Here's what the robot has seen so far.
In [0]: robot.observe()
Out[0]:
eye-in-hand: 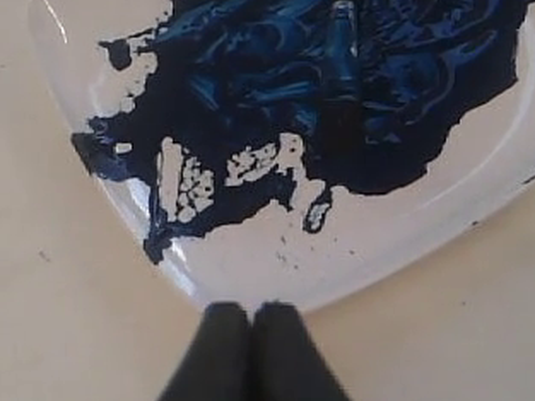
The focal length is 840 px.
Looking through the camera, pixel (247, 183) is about 373 millimetres away.
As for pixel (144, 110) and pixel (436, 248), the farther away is pixel (144, 110).
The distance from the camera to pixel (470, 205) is 349 millimetres.
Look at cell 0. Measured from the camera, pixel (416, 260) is 336 millimetres away.
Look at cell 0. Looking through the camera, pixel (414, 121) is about 375 millimetres away.
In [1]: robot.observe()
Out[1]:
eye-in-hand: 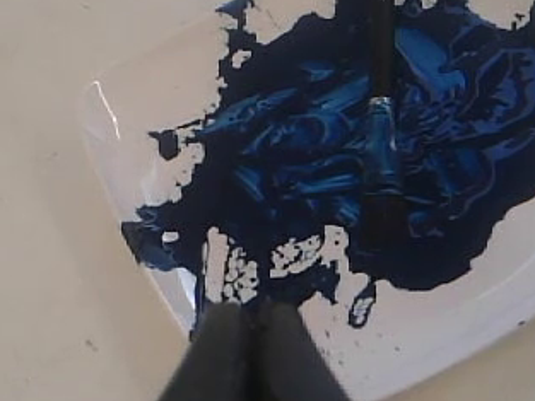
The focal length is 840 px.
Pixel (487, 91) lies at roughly 417 millimetres from the camera.
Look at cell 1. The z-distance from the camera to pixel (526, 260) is 366 millimetres.
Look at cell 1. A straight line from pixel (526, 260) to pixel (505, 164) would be 50 millimetres long.
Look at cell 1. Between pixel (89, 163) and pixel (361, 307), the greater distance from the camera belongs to pixel (89, 163).
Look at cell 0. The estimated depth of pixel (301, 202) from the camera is 365 millimetres.
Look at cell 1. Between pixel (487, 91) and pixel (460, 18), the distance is 52 millimetres.
